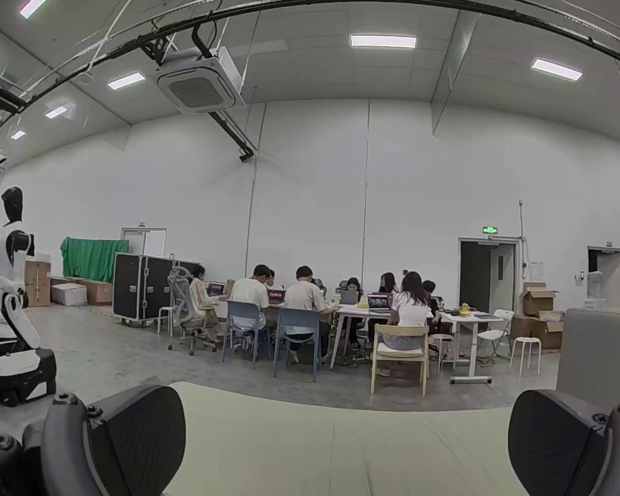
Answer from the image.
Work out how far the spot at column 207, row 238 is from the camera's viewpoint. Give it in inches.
It's roughly 265.5 in from the lens.

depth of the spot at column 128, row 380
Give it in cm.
236.7 cm.

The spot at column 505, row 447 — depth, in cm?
It's 74.1 cm away.

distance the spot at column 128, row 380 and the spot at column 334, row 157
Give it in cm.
Looks like 575.5 cm.

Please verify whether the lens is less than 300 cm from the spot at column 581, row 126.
nope

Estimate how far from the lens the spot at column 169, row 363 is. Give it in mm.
Around 3129 mm.

